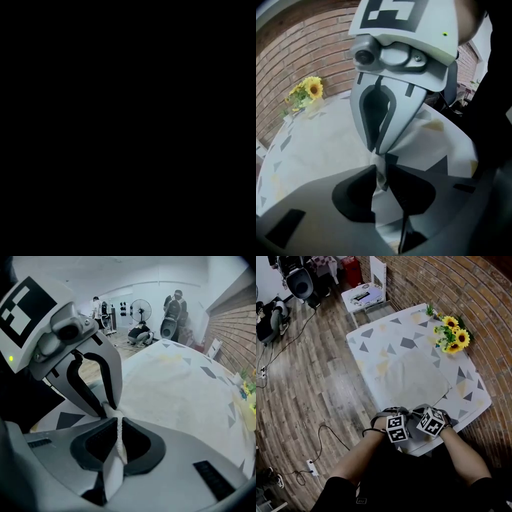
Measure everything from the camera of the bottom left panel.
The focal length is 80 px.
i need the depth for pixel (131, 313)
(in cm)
238.9
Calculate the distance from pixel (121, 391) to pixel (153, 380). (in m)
0.102
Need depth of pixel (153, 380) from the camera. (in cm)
18.8
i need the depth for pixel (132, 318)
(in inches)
101.0
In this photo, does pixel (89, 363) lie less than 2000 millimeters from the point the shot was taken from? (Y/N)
Y
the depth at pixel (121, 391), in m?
0.123
